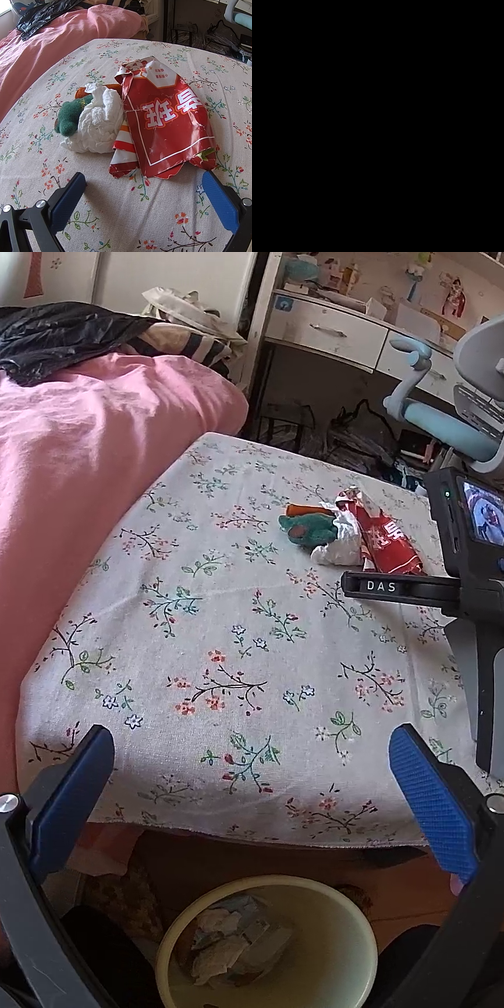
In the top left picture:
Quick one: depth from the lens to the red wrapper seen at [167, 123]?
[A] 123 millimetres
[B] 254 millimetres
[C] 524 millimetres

A

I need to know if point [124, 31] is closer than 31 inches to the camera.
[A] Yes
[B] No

A

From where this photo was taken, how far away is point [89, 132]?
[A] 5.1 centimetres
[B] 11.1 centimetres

B

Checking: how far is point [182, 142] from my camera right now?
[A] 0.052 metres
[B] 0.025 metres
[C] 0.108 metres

C

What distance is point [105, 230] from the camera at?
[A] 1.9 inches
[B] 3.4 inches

B

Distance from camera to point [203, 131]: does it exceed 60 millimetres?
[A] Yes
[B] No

A

